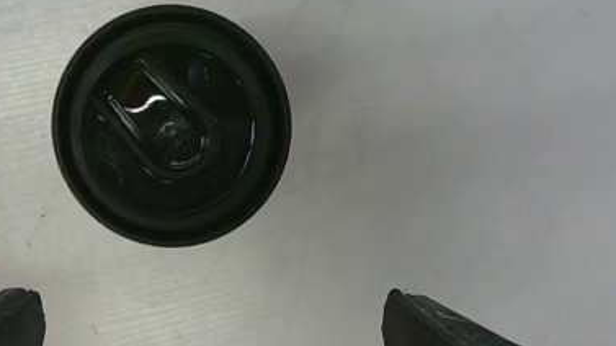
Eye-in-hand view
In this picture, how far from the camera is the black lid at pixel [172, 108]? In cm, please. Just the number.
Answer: 22.7
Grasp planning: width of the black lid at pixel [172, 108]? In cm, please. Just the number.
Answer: 8.7
